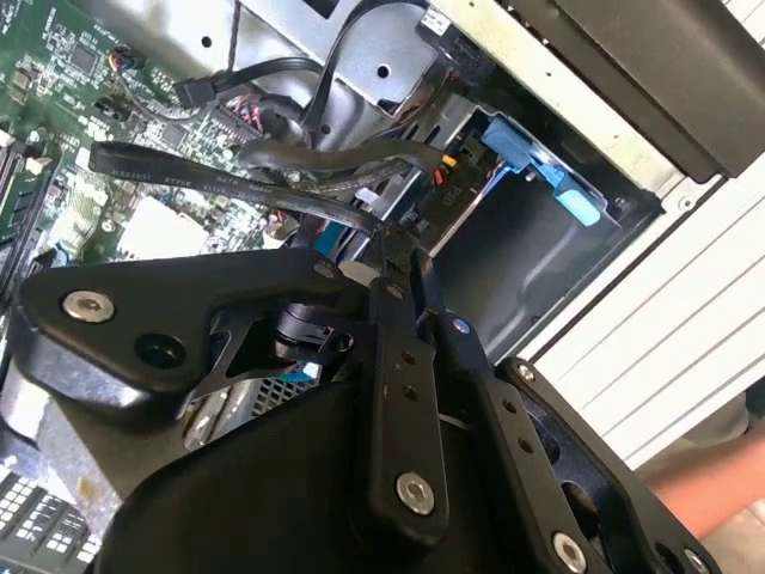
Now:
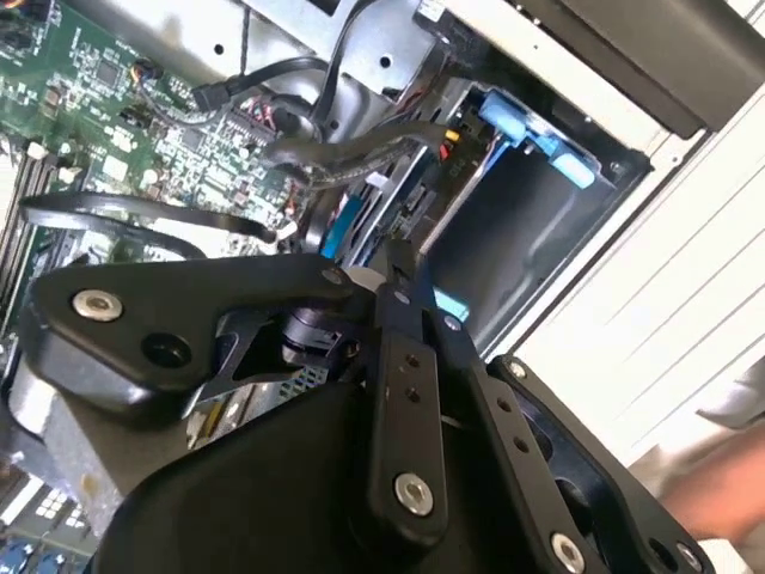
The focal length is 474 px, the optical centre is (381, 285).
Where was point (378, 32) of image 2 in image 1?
[377, 40]
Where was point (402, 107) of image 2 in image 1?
[398, 119]
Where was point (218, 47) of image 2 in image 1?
[205, 39]
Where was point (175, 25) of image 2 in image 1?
[160, 13]
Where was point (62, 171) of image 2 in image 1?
[30, 161]
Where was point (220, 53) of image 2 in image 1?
[207, 46]
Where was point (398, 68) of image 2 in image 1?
[396, 79]
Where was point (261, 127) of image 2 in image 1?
[247, 127]
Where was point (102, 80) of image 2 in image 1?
[77, 66]
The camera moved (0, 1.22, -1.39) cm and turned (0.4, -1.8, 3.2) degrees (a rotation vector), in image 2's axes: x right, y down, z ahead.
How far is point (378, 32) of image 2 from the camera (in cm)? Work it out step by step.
Match in image 1: (377, 40)
Lens distortion: small
Corrected for the turn = (377, 40) rotated by (-0.4, 1.8, -3.2) degrees = (378, 44)
Disparity in y = 44 - 32 = 12 px
Pixels from centre = 44 - 285 = -241 px
Depth = (focal length * move down - pixels from centre * move ahead) / disparity = (474 * 1.22 - (-241) * (-1.39)) / 12 = (578.28 - 334.99) / 12 = 243.29 / 12 = 20.3 cm
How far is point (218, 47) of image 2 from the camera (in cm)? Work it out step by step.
Match in image 1: (205, 39)
Lens distortion: small
Corrected for the turn = (205, 39) rotated by (-0.4, 1.8, -3.2) degrees = (209, 56)
Disparity in x = 209 - 218 = -9 px, too small to triangulate
Depth by eye ≈ 28.8 cm
